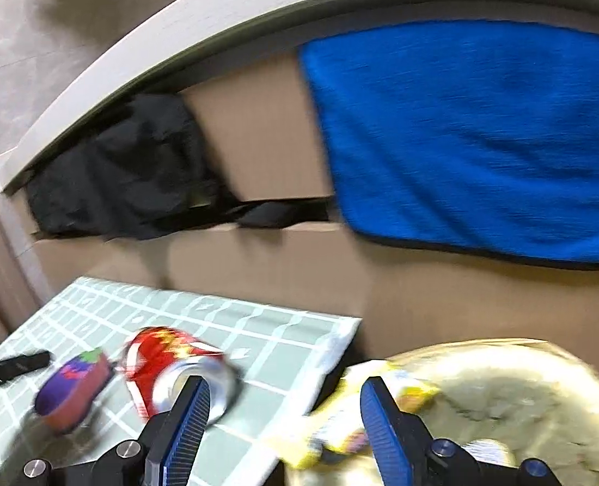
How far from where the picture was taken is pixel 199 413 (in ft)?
0.31

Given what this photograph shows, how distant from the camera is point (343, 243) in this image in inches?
11.65

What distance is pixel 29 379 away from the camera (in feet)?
1.07

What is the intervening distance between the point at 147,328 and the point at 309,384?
0.16 meters

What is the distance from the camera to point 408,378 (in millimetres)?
205

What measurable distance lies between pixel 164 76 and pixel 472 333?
1.289 feet

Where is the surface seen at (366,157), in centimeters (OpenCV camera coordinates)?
(4.9, -6.4, 23.9)

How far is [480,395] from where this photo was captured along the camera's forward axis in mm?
230

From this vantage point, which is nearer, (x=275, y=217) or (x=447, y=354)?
(x=447, y=354)

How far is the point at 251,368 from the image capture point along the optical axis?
28.5 cm

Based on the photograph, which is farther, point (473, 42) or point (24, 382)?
point (24, 382)

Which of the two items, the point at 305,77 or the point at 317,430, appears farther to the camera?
the point at 305,77

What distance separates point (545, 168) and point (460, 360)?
0.16 metres

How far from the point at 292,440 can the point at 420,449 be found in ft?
0.51

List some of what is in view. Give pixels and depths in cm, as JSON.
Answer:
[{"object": "sponge", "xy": [73, 391], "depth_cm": 25.2}, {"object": "yellow snack wrapper", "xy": [340, 428], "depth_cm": 17.8}, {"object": "yellow-lined trash bin", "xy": [557, 417], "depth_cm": 18.9}, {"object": "blue towel", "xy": [503, 145], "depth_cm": 18.8}, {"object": "can", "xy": [171, 369], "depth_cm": 23.1}]

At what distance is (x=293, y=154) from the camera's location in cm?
28.0

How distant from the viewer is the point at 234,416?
0.24 metres

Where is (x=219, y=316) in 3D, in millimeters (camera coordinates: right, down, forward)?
(-91, 83, 369)
